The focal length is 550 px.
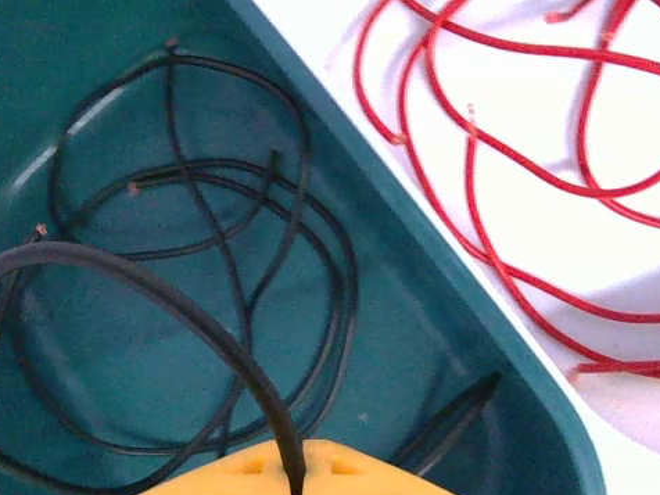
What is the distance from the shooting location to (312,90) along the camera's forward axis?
5.82 inches

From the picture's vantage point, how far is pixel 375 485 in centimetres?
7.3

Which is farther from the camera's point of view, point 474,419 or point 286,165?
point 286,165

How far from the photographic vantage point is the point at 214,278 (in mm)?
214

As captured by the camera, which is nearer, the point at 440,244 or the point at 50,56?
the point at 440,244

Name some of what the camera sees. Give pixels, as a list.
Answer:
- teal bin (444, 308)
- black cable (235, 362)
- red cable (469, 169)

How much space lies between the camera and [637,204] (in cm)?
19.5

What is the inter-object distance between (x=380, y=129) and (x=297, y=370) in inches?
3.74

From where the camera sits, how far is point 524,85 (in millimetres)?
205

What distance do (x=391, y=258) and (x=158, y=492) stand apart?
141mm

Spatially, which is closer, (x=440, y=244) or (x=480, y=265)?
(x=440, y=244)

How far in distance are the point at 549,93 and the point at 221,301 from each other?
0.473 ft

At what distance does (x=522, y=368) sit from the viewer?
0.434 ft

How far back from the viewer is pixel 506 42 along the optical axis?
188 mm

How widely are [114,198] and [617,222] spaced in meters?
0.192

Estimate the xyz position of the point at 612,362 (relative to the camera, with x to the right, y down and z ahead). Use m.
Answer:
(0.094, 0.039, 0.186)

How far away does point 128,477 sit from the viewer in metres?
0.209

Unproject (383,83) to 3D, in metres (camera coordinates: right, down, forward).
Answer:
(0.020, -0.062, 0.211)
